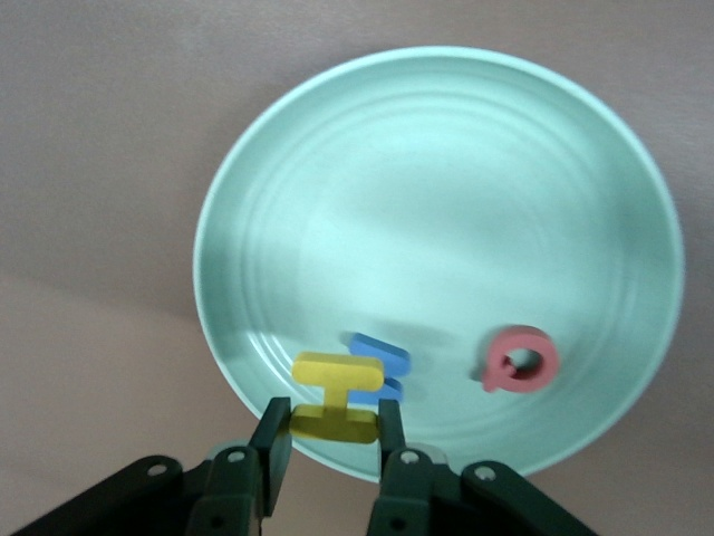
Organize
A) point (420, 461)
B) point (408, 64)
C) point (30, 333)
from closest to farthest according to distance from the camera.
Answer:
point (420, 461) → point (408, 64) → point (30, 333)

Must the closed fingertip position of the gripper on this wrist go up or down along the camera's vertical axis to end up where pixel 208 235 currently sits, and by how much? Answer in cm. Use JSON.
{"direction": "up", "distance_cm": 7.8}

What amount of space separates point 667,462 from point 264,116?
0.265 m

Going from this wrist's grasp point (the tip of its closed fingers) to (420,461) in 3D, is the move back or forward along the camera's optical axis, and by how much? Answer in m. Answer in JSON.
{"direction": "back", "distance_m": 0.049}

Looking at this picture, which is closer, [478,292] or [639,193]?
[639,193]

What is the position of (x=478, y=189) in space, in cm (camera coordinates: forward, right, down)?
(18.4, 5.0, -3.5)

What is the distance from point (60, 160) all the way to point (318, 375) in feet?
0.551

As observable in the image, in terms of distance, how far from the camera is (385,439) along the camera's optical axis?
0.131 m

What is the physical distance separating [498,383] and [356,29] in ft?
0.550

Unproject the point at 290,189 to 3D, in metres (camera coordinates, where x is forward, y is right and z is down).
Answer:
(0.191, -0.031, -0.037)

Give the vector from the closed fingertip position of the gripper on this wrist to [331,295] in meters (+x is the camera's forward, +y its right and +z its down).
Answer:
(0.045, -0.003, -0.051)

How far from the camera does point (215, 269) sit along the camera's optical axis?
0.195 m

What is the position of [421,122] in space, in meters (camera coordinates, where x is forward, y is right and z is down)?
(0.175, 0.025, -0.061)

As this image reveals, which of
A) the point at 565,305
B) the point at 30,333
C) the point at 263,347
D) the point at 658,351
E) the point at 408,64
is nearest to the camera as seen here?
the point at 408,64

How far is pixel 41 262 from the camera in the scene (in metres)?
0.227

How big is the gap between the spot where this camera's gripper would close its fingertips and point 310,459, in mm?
107

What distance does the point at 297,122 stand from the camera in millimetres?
171

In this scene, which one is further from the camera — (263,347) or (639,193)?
(263,347)

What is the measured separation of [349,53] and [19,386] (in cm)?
27.2

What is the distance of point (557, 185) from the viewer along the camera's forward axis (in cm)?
17.7

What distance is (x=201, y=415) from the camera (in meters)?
0.254

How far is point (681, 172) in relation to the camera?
17.6 centimetres

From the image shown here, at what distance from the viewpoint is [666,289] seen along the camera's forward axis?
166 mm

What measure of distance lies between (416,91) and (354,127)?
0.095 ft

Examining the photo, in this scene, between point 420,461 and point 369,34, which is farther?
point 369,34

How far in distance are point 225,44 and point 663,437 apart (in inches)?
11.17

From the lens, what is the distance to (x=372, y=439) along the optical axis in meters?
0.147
